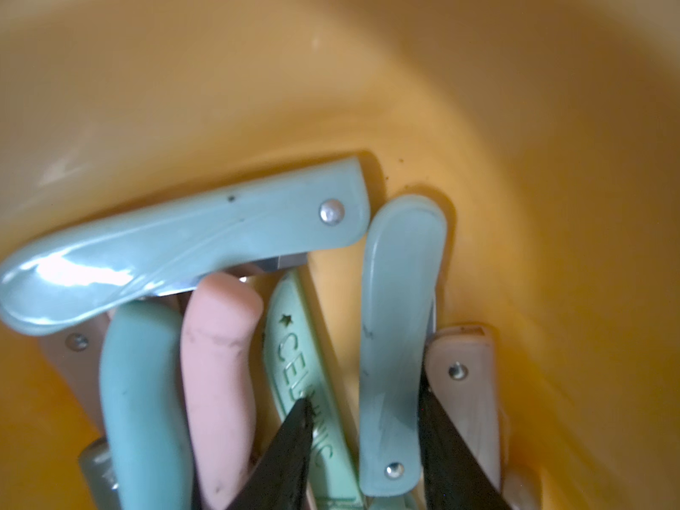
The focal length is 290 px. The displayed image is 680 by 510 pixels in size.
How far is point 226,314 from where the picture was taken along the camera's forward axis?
0.253 feet

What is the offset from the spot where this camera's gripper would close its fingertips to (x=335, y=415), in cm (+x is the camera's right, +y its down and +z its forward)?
(-0.8, 0.1, 0.1)

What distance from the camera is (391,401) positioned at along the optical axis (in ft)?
0.297

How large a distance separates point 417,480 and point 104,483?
102 mm

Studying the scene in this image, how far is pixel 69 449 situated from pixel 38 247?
6.6 cm

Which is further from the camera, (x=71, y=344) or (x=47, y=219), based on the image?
(x=71, y=344)

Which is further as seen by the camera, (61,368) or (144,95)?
(61,368)

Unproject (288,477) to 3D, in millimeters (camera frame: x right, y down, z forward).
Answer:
(-12, 48, 68)

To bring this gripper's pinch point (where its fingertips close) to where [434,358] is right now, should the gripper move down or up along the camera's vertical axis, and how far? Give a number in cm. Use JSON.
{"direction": "up", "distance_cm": 2.0}

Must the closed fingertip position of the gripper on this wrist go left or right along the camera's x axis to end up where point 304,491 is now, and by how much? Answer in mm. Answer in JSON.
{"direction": "left", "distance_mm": 18}

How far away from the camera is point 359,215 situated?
77 mm

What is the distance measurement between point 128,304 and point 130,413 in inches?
1.11

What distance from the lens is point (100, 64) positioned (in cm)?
6.0

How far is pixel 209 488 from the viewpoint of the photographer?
9.4 cm

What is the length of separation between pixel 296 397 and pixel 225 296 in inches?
1.67

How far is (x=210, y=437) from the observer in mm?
88

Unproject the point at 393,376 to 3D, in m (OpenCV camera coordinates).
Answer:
(0.017, 0.035, 0.088)

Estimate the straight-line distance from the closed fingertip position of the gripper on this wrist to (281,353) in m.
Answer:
0.033

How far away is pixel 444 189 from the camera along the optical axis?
79 millimetres

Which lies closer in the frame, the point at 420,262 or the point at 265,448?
the point at 420,262

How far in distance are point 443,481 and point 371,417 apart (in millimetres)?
30

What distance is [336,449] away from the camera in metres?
0.100

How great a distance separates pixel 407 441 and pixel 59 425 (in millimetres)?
112

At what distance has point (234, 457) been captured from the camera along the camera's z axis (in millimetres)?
92

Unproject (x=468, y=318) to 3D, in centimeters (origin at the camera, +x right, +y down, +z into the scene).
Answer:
(4.1, 1.9, 8.8)
